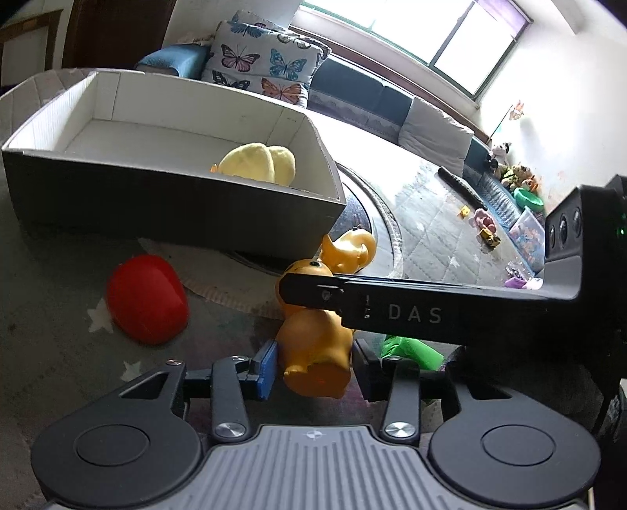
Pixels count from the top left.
Weighing the spot at pixel (x=121, y=178) against the spot at pixel (x=265, y=254) for camera distance, the nearer is the spot at pixel (x=121, y=178).
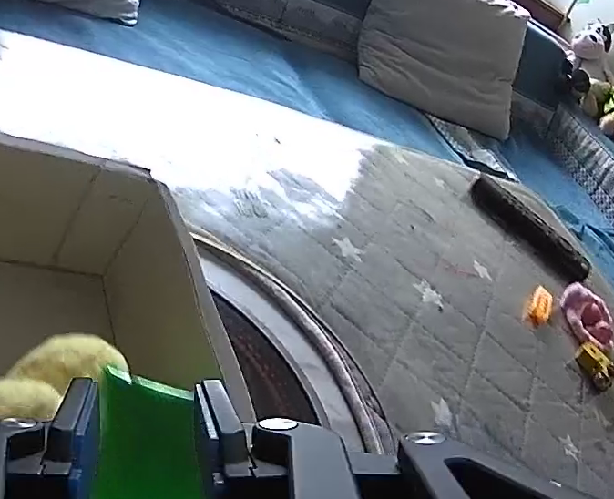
Weighing the spot at pixel (x=174, y=222) against the spot at pixel (x=532, y=46) for camera distance, the nearer is the spot at pixel (x=174, y=222).
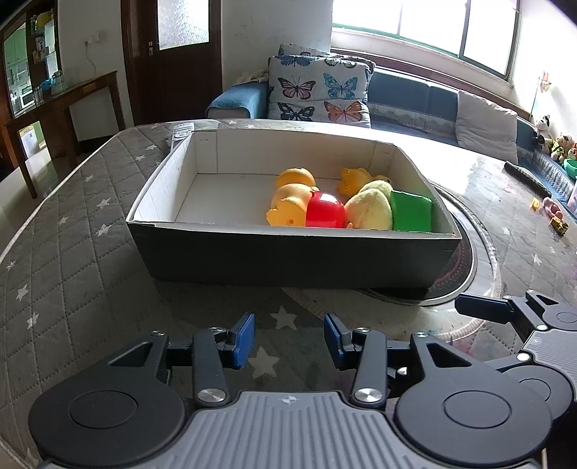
Weighing the spot at pixel (x=201, y=249) against the spot at pixel (x=190, y=63) for camera distance, the nearer is the spot at pixel (x=201, y=249).
